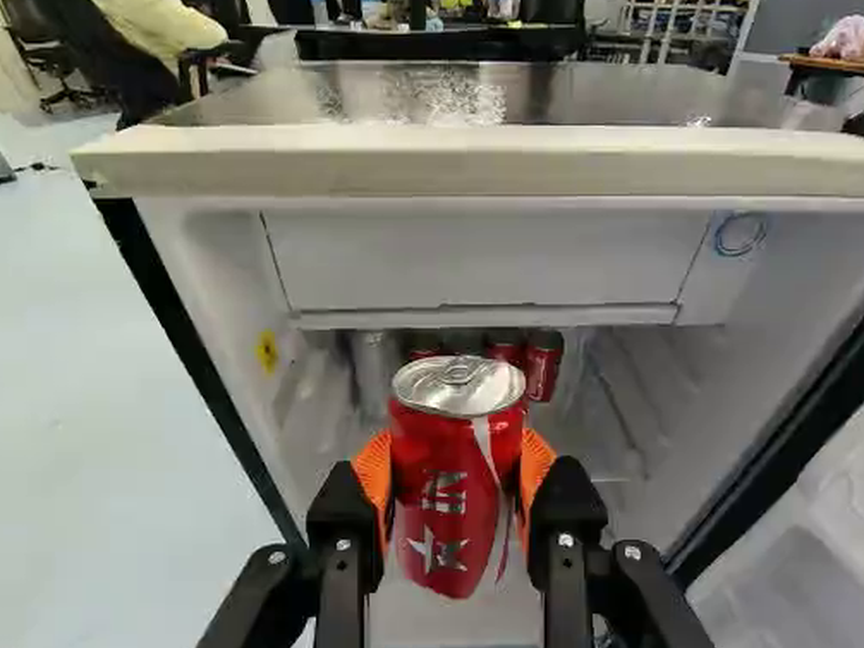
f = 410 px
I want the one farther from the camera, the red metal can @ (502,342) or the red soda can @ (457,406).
red metal can
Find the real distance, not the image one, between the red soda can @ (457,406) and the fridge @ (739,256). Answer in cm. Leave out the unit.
29.6
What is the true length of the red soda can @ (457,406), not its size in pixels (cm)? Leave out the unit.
10.7
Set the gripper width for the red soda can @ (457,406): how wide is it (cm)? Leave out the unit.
4.6
